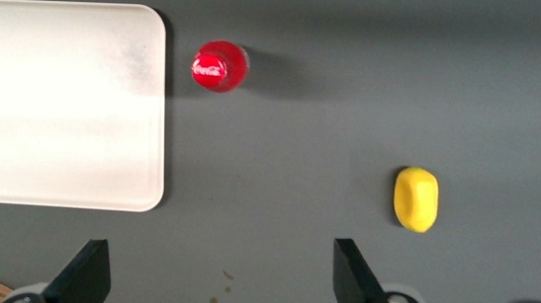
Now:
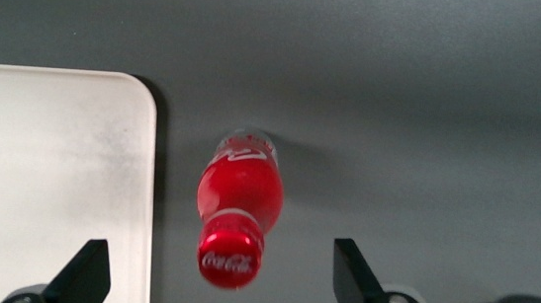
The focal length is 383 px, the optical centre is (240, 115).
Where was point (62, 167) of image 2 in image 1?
[100, 74]
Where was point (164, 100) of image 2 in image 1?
[171, 24]
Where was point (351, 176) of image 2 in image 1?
[302, 75]
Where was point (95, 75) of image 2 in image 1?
[122, 8]
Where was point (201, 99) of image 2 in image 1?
[196, 23]
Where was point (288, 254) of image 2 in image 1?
[260, 133]
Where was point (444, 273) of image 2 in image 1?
[370, 145]
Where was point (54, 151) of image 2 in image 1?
[95, 63]
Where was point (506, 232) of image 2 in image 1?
[413, 114]
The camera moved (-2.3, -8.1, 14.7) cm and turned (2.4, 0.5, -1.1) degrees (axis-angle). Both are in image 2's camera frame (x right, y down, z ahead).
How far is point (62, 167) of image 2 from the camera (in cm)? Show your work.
In image 1: (100, 74)
Lens distortion: small
Corrected for the turn = (100, 74) rotated by (-2.4, -0.5, 1.1) degrees = (97, 87)
Parallax in y = 87 - 167 = -80 px
Pixels from centre = 87 - 115 = -28 px
Depth = (focal length · move down - pixels from centre · move ahead) / parallax = (383 · (-8.1) - (-28) · 14.7) / (-80) = (-3102.3 - (-411.6)) / (-80) = -2690.7 / (-80) = 33.6 cm
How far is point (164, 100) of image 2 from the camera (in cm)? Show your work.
In image 1: (171, 24)
Lens distortion: small
Corrected for the turn = (171, 24) rotated by (-2.4, -0.5, 1.1) degrees = (170, 39)
Parallax in y = 39 - 100 = -61 px
Pixels from centre = 39 - 115 = -76 px
Depth = (focal length · move down - pixels from centre · move ahead) / parallax = (383 · (-8.1) - (-76) · 14.7) / (-61) = (-3102.3 - (-1117.2)) / (-61) = -1985.1 / (-61) = 32.5 cm
